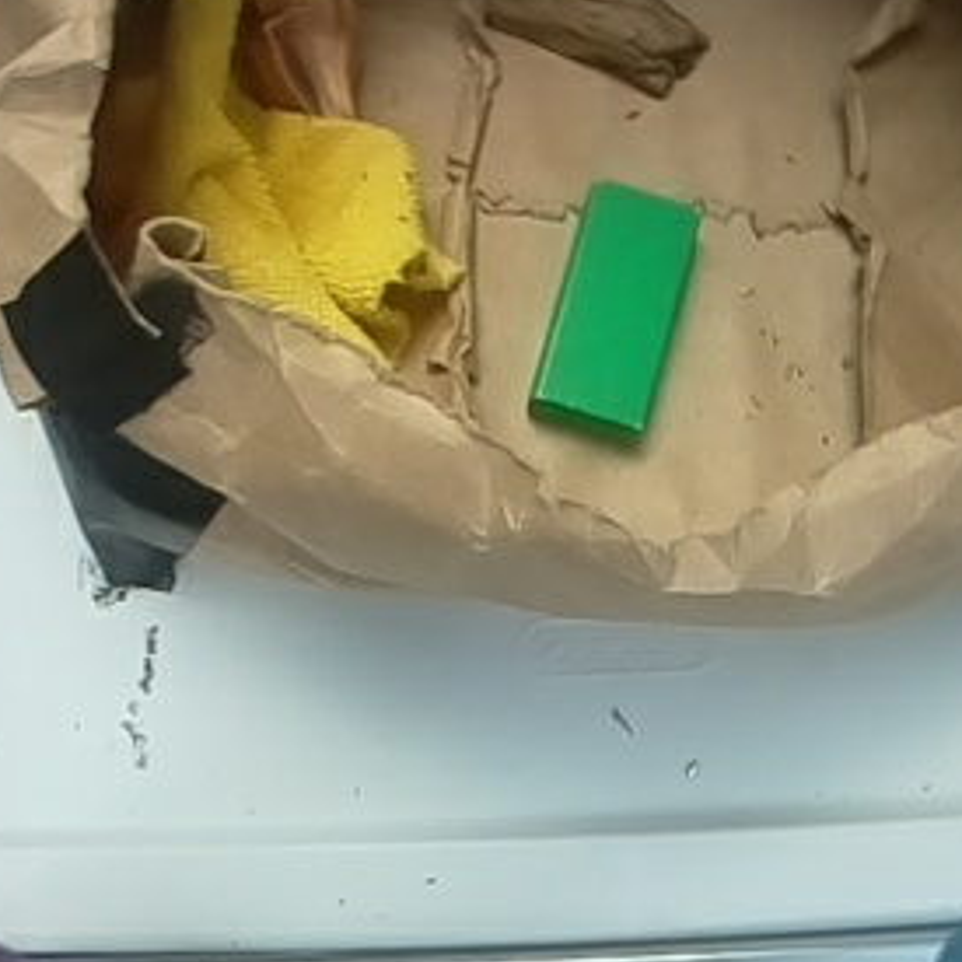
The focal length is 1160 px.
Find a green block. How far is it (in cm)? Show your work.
Pixel: (617, 306)
Edges: (585, 427), (650, 198)
Apparent size = sqrt((650 - 585)^2 + (427 - 198)^2) = 238 px
Actual size ≈ 6.2 cm
Distance from the camera = focal length * actual size / apparent size = 1160 * 6.2 / 238 = 30.2 cm
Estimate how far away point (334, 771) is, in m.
0.290
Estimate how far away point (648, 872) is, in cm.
28.5
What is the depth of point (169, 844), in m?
0.289
